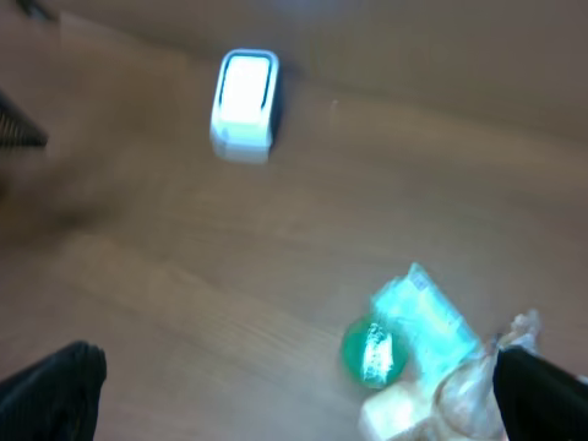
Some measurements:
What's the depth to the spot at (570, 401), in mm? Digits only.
69
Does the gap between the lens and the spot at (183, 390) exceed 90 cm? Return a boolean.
false
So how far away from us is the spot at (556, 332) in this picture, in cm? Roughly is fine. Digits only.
45
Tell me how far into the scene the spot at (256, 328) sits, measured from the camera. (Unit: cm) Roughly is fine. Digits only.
50
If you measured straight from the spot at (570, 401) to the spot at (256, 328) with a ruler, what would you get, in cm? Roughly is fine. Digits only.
46
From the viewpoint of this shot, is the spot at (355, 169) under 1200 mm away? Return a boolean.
true
